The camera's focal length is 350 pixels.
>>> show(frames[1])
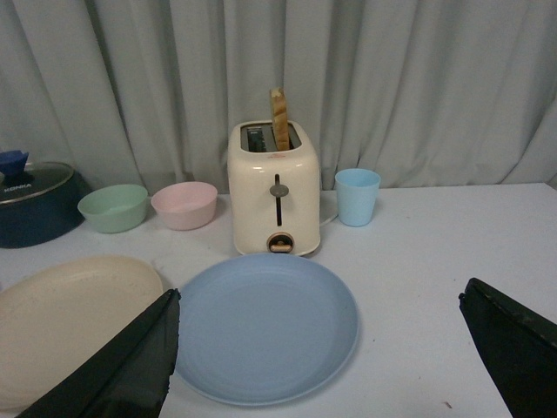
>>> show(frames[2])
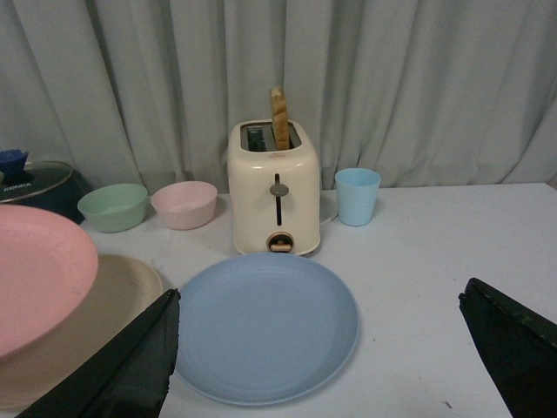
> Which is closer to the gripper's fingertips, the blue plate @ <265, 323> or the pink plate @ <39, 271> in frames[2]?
The blue plate
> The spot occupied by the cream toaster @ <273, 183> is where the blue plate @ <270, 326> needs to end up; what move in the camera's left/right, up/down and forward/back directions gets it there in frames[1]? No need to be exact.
Right 0 cm, then up 18 cm, then forward 4 cm
